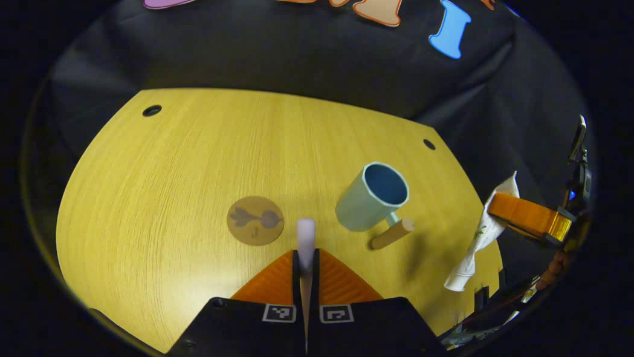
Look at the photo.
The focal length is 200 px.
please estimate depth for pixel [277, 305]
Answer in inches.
2.7

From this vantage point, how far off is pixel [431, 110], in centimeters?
58.7

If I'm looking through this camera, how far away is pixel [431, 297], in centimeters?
24.0

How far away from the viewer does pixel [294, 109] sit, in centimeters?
47.1

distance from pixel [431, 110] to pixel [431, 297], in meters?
0.667

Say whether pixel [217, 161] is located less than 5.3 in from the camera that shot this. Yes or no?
no

